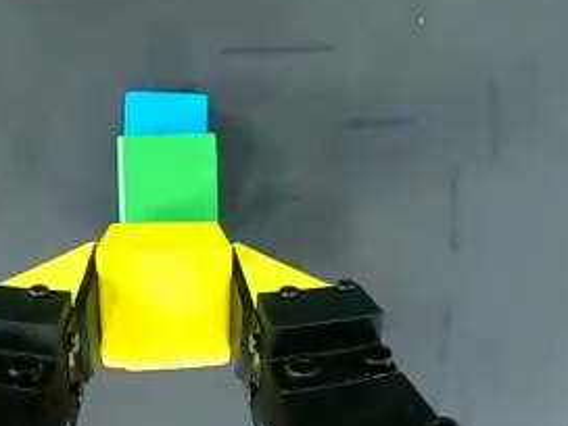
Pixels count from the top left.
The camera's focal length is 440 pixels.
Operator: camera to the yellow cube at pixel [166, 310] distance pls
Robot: The camera sees the yellow cube at pixel [166, 310] at a depth of 10.1 cm.
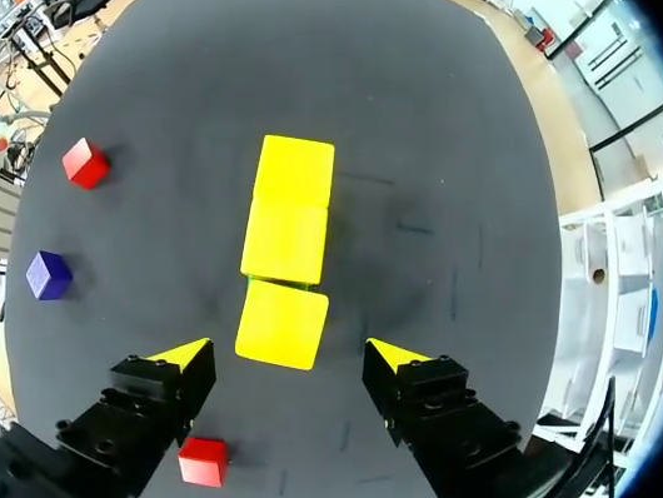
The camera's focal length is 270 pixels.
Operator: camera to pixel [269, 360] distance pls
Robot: The camera sees pixel [269, 360] at a depth of 9.0 cm.
